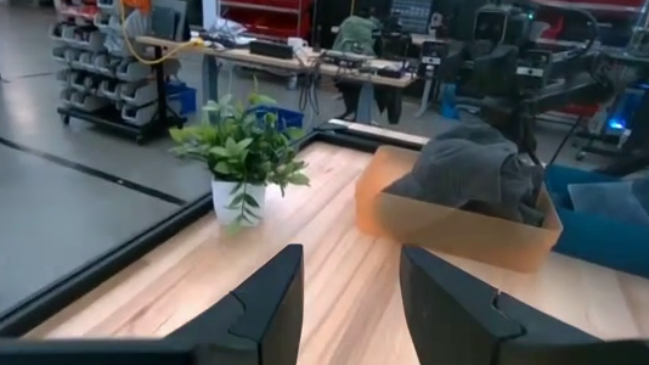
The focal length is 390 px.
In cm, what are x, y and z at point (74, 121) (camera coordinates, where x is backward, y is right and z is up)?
(-334.4, -215.1, 52.7)

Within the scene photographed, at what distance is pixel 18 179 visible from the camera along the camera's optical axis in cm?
234.7

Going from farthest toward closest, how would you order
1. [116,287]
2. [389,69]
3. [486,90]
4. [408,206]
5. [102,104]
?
[102,104], [389,69], [486,90], [408,206], [116,287]

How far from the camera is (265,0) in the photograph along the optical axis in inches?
184.11

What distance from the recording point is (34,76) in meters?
4.299

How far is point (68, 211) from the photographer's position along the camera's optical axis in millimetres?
2095

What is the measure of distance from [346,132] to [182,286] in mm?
569

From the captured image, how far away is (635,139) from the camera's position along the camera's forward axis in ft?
10.684

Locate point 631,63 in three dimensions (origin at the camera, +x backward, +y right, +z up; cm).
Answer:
(-323.3, 248.5, 95.8)

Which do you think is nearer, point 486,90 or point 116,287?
point 116,287

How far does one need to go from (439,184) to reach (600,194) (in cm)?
24.3

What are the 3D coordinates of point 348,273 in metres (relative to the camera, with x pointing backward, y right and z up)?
(-0.454, 0.027, -0.105)

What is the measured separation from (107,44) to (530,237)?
3.048 meters

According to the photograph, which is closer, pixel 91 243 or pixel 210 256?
pixel 210 256

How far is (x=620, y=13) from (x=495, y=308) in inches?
163.53

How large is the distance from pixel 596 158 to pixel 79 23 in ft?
13.961

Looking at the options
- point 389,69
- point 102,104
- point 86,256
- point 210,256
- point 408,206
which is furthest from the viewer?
point 102,104

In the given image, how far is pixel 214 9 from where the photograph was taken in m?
4.868

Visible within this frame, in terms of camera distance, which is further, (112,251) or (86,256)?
(86,256)

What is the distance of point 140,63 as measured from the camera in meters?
2.852

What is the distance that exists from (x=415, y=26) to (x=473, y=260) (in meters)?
4.128

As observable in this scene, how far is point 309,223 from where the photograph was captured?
547 mm

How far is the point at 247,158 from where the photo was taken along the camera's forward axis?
48.9 cm
